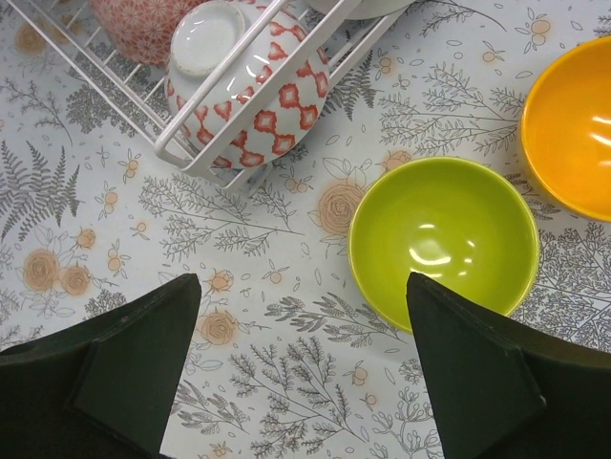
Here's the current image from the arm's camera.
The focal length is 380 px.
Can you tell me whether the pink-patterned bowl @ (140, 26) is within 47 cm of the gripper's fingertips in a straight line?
yep
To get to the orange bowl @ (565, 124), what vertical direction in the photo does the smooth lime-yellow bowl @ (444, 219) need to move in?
up
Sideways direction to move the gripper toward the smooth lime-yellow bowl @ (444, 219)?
right
